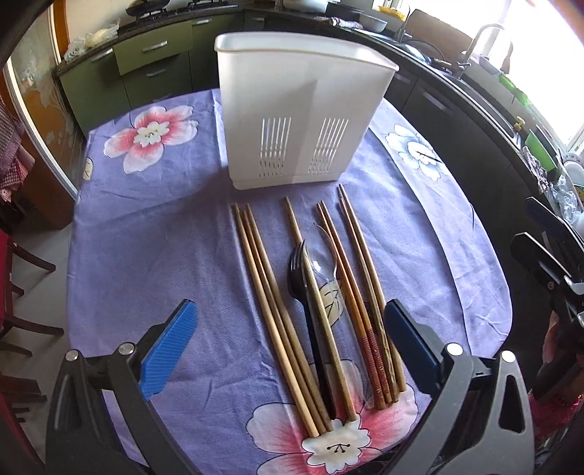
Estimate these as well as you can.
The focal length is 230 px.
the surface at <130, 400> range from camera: 40 mm
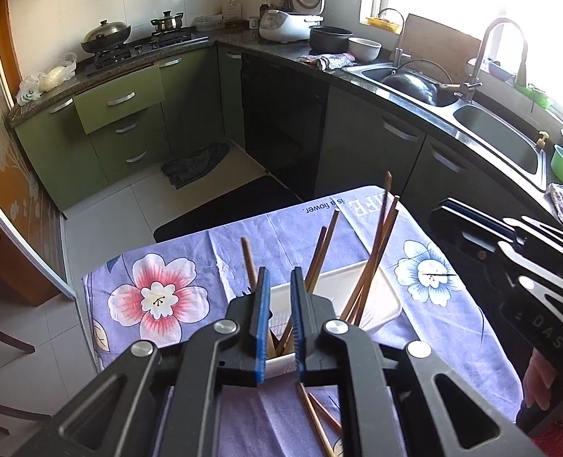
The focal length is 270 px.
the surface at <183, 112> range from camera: 1469 mm
